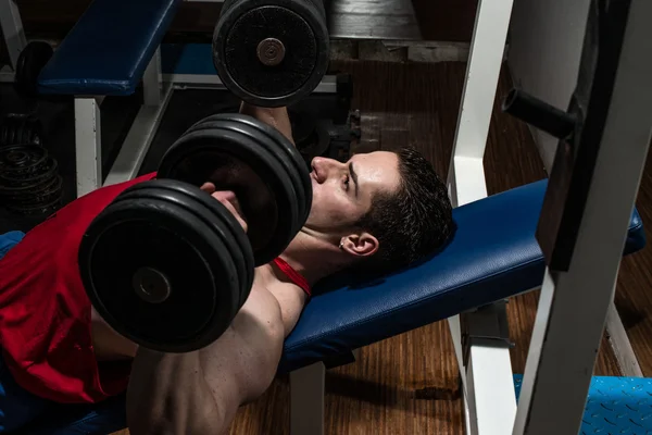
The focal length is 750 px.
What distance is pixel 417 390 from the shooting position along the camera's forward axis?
2162 mm

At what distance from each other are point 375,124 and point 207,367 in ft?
7.58

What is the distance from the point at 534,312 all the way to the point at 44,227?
1.52 meters

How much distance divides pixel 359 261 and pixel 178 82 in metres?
2.19

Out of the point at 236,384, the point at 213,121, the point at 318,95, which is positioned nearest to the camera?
the point at 213,121

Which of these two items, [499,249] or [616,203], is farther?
[499,249]

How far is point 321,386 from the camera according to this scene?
1.74 meters

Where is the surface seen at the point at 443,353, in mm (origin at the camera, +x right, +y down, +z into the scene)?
(357, 413, 2275)

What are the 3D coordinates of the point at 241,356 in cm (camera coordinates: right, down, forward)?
(-14, 24, 128)

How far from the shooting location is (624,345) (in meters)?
2.24

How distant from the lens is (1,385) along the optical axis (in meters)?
1.45

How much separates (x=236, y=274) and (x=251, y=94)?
70 centimetres

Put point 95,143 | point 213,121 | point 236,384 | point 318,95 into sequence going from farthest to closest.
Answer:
1. point 318,95
2. point 95,143
3. point 236,384
4. point 213,121

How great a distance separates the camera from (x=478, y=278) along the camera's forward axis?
4.82 feet

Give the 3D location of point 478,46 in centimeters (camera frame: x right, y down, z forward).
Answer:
(39, -44, 192)

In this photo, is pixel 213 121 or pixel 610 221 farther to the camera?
pixel 213 121

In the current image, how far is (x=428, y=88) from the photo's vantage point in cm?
363

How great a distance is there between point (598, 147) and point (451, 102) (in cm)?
284

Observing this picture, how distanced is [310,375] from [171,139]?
1.74 metres

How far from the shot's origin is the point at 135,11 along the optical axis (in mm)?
2670

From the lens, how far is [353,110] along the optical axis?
3.42m

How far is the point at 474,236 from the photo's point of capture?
5.27 feet
